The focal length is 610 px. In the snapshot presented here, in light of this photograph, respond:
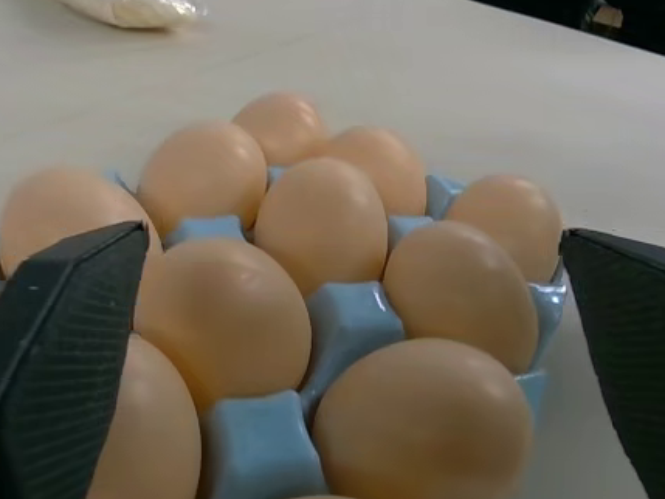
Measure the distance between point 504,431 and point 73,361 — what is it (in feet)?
0.284

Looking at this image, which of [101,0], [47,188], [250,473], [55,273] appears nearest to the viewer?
[55,273]

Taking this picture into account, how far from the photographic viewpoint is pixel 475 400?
0.125m

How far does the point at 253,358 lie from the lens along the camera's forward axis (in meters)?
0.134

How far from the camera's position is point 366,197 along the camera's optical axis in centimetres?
18.6

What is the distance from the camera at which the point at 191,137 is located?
0.651ft

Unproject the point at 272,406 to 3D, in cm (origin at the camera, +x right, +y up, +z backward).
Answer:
(-1.3, -3.3, -13.0)

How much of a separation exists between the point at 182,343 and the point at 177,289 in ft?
0.041

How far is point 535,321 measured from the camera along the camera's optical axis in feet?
0.548

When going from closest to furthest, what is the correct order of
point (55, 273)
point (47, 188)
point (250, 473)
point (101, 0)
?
point (55, 273), point (250, 473), point (47, 188), point (101, 0)

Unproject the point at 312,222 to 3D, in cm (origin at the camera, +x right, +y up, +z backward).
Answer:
(-0.6, 0.8, -17.9)

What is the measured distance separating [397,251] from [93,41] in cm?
31.8

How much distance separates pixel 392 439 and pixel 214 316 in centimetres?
4.5

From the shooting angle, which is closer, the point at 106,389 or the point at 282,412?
the point at 106,389

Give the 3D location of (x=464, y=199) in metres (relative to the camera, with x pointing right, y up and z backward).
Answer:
(0.044, 0.017, -0.207)

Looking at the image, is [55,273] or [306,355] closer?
[55,273]

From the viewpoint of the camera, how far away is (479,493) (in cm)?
12.3

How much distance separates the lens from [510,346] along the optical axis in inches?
6.27

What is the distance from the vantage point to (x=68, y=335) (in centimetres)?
7.0

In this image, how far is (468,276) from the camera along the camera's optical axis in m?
0.164

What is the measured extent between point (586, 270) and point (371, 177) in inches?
4.99

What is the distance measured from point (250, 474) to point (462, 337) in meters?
0.065

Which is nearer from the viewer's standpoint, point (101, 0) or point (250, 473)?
point (250, 473)
